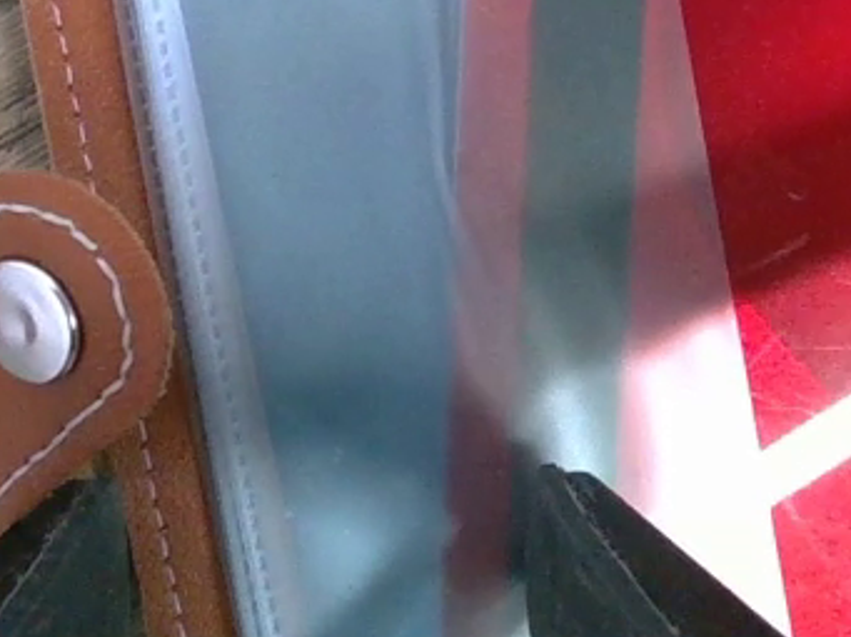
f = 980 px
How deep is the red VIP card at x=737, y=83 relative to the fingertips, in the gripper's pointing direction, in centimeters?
1.9

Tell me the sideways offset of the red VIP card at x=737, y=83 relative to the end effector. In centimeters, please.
4.0 right

